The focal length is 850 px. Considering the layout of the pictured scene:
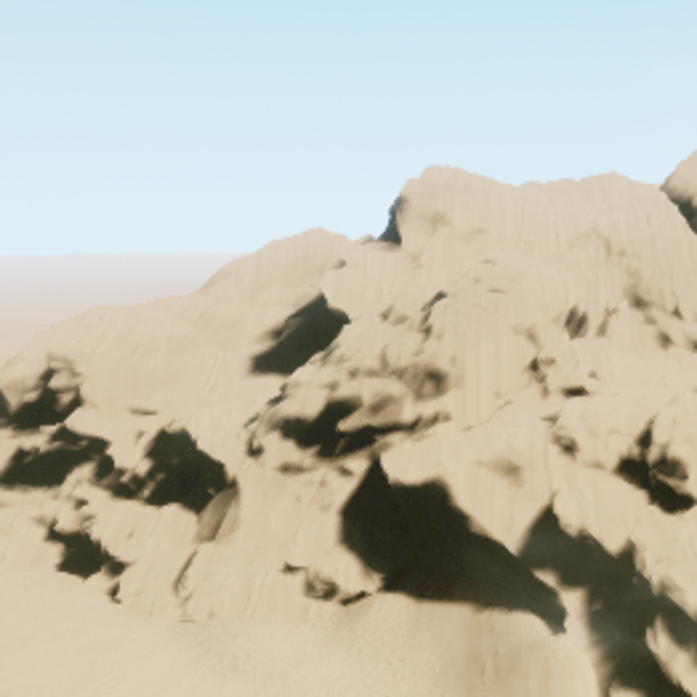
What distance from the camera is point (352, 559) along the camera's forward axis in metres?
53.6

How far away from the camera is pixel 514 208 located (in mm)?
69722

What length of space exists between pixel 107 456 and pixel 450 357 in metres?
27.1

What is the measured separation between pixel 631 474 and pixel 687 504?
13.1 ft

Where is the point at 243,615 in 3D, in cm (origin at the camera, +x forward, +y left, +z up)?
(5251, 507, -1382)

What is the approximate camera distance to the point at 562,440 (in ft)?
161

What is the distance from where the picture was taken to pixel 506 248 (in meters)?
66.8

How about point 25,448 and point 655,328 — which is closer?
point 655,328

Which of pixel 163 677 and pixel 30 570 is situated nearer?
pixel 163 677

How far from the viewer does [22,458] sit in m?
72.2

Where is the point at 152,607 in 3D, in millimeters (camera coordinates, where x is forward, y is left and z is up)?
(54944, 10266, -13735)

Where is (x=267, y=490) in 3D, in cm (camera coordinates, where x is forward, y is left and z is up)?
(5904, 456, -839)

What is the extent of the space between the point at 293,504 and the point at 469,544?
13.1 metres

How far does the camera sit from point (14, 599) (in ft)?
190

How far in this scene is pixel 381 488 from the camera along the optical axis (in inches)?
2228

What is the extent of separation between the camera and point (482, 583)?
160 feet

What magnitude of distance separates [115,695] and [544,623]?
1912 centimetres

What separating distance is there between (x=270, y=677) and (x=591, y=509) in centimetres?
1695

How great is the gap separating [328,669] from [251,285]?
4199 cm

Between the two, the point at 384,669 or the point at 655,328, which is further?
the point at 655,328

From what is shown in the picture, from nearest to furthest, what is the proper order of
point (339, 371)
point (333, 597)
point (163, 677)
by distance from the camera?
point (163, 677) < point (333, 597) < point (339, 371)

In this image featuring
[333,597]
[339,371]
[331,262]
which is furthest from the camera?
[331,262]

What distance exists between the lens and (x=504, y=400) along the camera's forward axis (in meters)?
57.9
